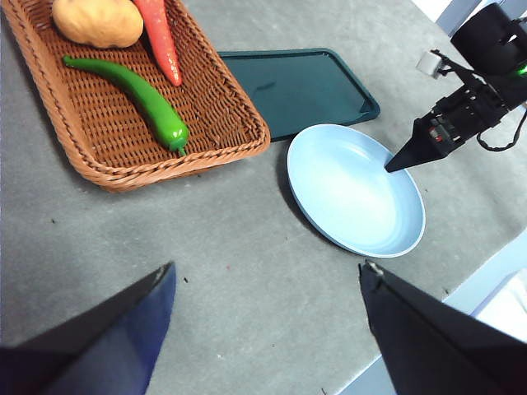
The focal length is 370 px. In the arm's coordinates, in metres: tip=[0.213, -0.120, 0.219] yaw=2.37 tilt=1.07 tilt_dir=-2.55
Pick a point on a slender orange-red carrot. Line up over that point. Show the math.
Slender orange-red carrot: at (158, 39)
Where the gripper would land: (173, 394)
Error right in the image ≈ -0.083 m
Error up in the image ≈ 0.358 m
Image right, in the arm's axes = (cos(yaw), sin(yaw)) = (cos(2.37), sin(2.37)) = (-0.717, 0.697)
Image up, in the arm's axes = (-sin(yaw), cos(yaw)) = (-0.697, -0.717)
Move = error right · image right + error up · image up = -0.083 · (-0.717, 0.697) + 0.358 · (-0.697, -0.717) = (-0.190, -0.315) m
Goal = tip + move = (0.213, -0.120) + (-0.190, -0.315) = (0.023, -0.435) m
Length of the move = √((-0.190)² + (-0.315)²) = 0.368 m
Lined up before the move (within 0.02 m)? 0.368 ≥ 0.02, so no
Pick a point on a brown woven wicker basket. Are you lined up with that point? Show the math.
Brown woven wicker basket: at (207, 153)
Where the gripper would land: (173, 394)
Error right in the image ≈ -0.010 m (as if seen from straight overhead; perspective puts the point's pixel right of the landing spot)
Error up in the image ≈ 0.185 m
Image right, in the arm's axes = (cos(yaw), sin(yaw)) = (cos(2.37), sin(2.37)) = (-0.717, 0.697)
Image up, in the arm's axes = (-sin(yaw), cos(yaw)) = (-0.697, -0.717)
Move = error right · image right + error up · image up = -0.010 · (-0.717, 0.697) + 0.185 · (-0.697, -0.717) = (-0.122, -0.140) m
Goal = tip + move = (0.213, -0.120) + (-0.122, -0.140) = (0.091, -0.260) m
Length of the move = √((-0.122)² + (-0.140)²) = 0.186 m
Lined up (within 0.02 m)? 0.186 ≥ 0.02, so no
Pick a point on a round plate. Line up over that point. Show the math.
Round plate: at (356, 189)
Where the gripper would land: (173, 394)
Error right in the image ≈ 0.199 m
Error up in the image ≈ 0.255 m
Image right, in the arm's axes = (cos(yaw), sin(yaw)) = (cos(2.37), sin(2.37)) = (-0.717, 0.697)
Image up, in the arm's axes = (-sin(yaw), cos(yaw)) = (-0.697, -0.717)
Move = error right · image right + error up · image up = 0.199 · (-0.717, 0.697) + 0.255 · (-0.697, -0.717) = (-0.320, -0.044) m
Goal = tip + move = (0.213, -0.120) + (-0.320, -0.044) = (-0.107, -0.164) m
Length of the move = √((-0.320)² + (-0.044)²) = 0.323 m
Lined up before the move (within 0.02 m)? 0.323 ≥ 0.02, so no
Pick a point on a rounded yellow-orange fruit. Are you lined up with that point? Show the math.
Rounded yellow-orange fruit: at (98, 19)
Where the gripper would land: (173, 394)
Error right in the image ≈ -0.142 m
Error up in the image ≈ 0.334 m
Image right, in the arm's axes = (cos(yaw), sin(yaw)) = (cos(2.37), sin(2.37)) = (-0.717, 0.697)
Image up, in the arm's axes = (-sin(yaw), cos(yaw)) = (-0.697, -0.717)
Move = error right · image right + error up · image up = -0.142 · (-0.717, 0.697) + 0.334 · (-0.697, -0.717) = (-0.131, -0.338) m
Goal = tip + move = (0.213, -0.120) + (-0.131, -0.338) = (0.082, -0.458) m
Length of the move = √((-0.131)² + (-0.338)²) = 0.362 m
Lined up (within 0.02 m)? 0.362 ≥ 0.02, so no
